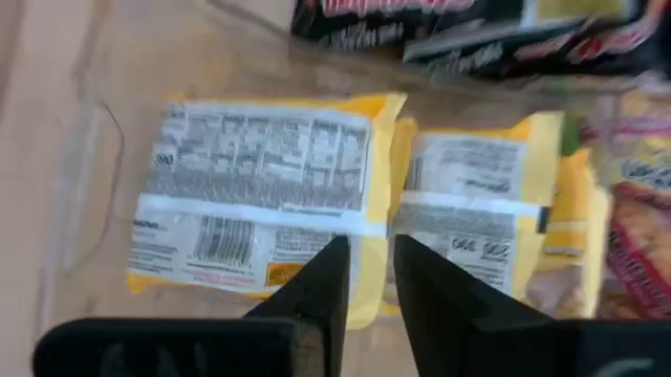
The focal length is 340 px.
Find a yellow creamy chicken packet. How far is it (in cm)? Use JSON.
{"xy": [476, 200], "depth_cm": 19.4}
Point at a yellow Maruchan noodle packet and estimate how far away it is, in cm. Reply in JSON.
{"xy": [268, 176], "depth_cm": 17.7}
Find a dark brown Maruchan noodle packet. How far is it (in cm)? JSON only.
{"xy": [567, 40], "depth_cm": 19.0}
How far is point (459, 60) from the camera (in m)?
0.230
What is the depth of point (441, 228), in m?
0.198
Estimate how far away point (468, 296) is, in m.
0.066
